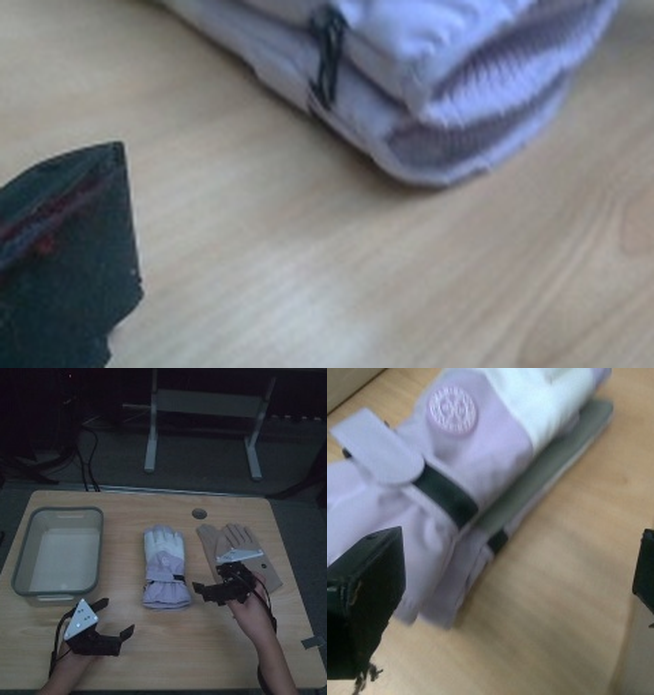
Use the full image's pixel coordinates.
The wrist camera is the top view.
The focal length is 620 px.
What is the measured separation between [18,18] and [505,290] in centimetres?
21.6

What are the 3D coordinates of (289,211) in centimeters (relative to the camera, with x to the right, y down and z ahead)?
(-1.0, 0.8, 18.3)

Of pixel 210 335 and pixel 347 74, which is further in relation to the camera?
pixel 347 74

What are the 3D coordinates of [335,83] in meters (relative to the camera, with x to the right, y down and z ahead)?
(0.003, -0.031, 0.186)

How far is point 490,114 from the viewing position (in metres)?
0.189

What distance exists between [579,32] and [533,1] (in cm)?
4.8

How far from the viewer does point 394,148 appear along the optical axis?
18.0cm

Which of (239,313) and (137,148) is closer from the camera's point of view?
(239,313)

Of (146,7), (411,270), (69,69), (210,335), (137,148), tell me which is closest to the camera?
(210,335)

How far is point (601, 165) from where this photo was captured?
0.215 meters

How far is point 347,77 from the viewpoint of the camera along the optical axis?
0.185 metres

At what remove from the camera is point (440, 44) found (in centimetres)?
15.5

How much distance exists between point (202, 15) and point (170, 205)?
0.099 metres

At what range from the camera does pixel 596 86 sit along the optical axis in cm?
25.8

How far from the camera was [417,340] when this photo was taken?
15.2 centimetres

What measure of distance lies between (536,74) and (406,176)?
5.8cm

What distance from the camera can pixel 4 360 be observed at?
64mm
